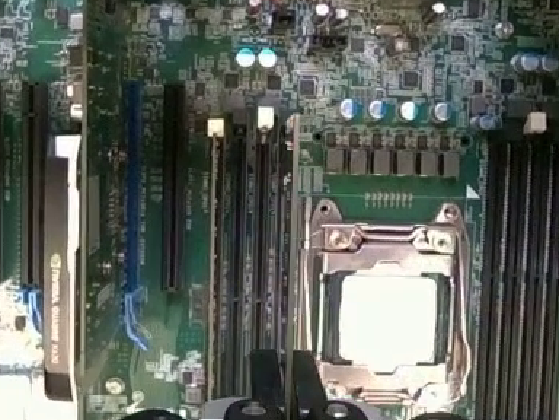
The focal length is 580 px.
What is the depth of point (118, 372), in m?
0.259
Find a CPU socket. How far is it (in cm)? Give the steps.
Location: (383, 288)
Endpoints: (386, 223), (386, 404)
Span in the image = 404 − 223 = 181 px
True span ≈ 8.1 cm
Distance from the camera = focal length × true span ÷ span in the image = 580 × 8.1 ÷ 181 = 26.0 cm
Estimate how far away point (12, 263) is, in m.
0.256
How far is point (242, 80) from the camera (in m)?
0.253
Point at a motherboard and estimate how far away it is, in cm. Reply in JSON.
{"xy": [290, 166], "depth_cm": 25.0}
